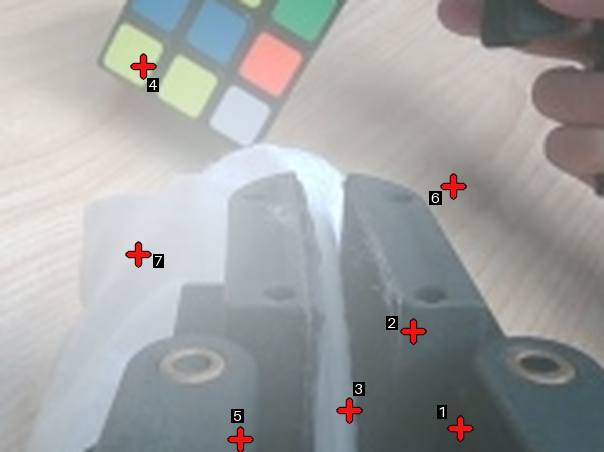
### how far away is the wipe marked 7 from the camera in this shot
About 13 cm.

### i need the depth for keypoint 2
About 8 cm.

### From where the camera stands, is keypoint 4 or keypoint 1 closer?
Keypoint 1.

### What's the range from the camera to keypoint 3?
About 9 cm.

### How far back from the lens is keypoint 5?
About 6 cm.

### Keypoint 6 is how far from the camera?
About 33 cm.

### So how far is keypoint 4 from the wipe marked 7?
About 13 cm.

